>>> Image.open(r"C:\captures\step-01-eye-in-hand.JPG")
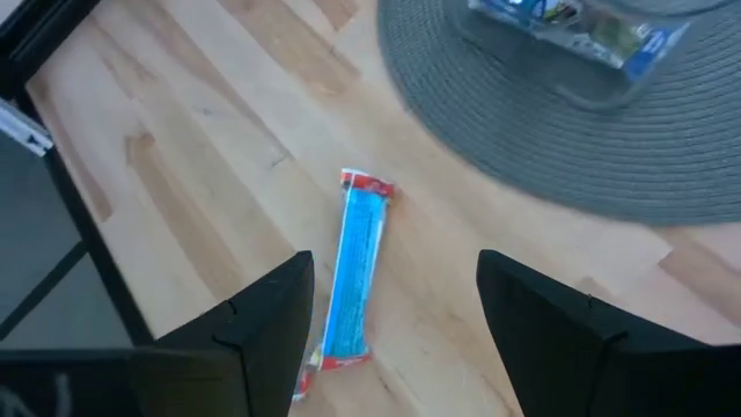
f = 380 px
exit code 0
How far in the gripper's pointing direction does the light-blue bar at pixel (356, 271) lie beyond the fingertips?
4.6 inches

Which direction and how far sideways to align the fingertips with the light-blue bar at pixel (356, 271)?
left: 0.8 inches

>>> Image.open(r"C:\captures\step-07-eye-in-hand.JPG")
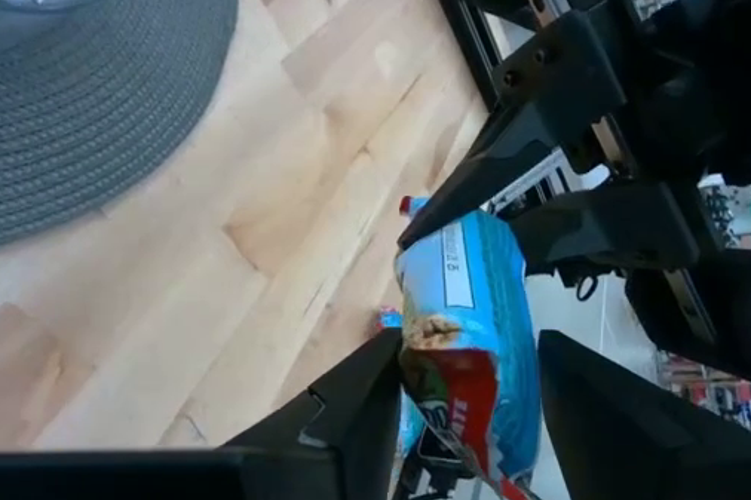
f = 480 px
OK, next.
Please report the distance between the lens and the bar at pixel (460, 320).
4.0 inches

